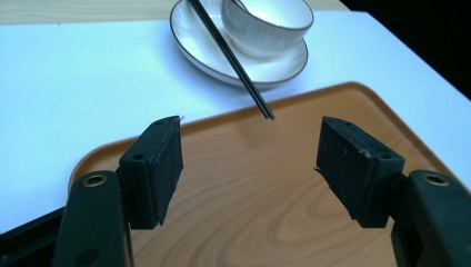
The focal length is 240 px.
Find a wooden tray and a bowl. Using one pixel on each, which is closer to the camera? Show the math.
Wooden tray: at (257, 215), depth: about 20.6 cm
Bowl: at (267, 25), depth: about 25.1 cm
Comparison: 20.6 < 25.1
Answer: wooden tray
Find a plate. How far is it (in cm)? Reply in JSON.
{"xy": [270, 70], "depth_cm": 31.3}
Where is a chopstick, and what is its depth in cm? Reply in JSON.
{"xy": [229, 52], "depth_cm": 26.4}
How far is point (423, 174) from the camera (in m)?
0.070
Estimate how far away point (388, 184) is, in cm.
7.3
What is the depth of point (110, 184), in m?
0.069
